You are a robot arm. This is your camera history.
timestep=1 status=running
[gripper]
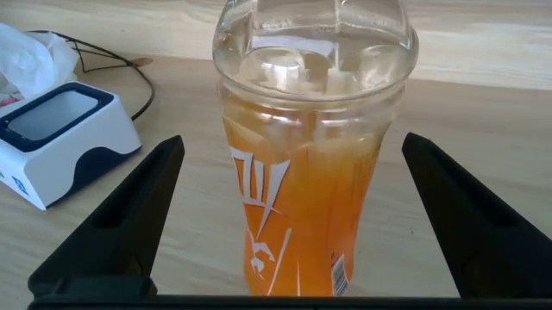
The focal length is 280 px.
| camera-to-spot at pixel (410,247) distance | 21.5 centimeters |
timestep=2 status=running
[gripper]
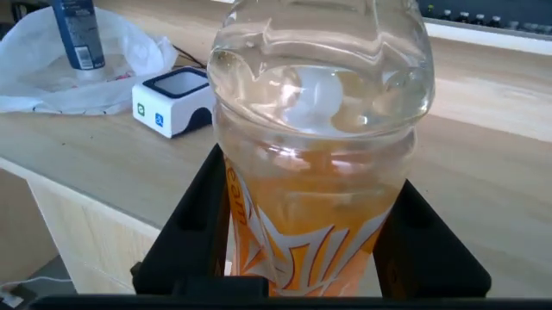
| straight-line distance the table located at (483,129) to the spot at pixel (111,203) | 61.3 centimeters |
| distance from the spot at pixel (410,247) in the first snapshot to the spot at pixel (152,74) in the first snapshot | 47.5 centimeters |
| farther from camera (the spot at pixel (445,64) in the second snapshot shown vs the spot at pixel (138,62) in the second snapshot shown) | the spot at pixel (138,62) in the second snapshot shown |
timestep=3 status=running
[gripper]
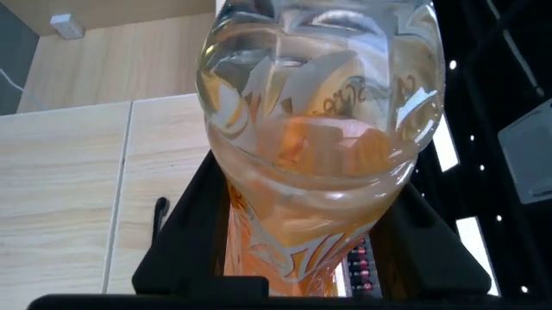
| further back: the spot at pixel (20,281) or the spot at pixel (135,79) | the spot at pixel (135,79) |
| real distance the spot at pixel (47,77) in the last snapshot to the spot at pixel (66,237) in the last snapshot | 107.1 centimeters |
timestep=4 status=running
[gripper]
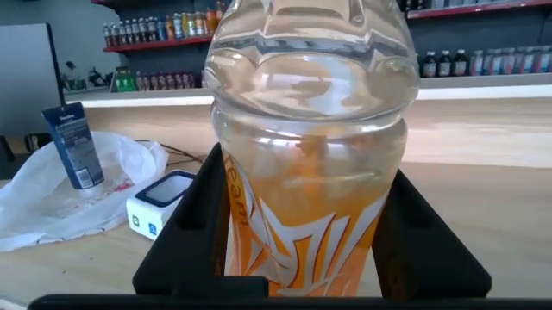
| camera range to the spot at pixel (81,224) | 44.3 centimeters |
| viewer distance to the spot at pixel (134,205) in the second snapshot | 28.0 centimeters |
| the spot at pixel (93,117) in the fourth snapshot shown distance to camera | 89.9 centimeters |
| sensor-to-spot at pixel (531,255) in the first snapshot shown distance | 6.7 centimeters |
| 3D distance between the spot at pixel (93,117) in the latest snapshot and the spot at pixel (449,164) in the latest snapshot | 100.1 centimeters |
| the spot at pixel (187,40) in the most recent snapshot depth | 204.7 centimeters |
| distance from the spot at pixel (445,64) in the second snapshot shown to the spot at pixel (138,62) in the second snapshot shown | 60.4 centimeters |
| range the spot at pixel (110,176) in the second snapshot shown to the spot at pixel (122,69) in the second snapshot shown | 37.3 centimeters |
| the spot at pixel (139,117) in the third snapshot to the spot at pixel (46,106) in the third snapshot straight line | 93.5 centimeters |
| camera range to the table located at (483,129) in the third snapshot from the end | 52.7 centimeters |
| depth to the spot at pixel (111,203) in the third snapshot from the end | 27.7 centimeters |
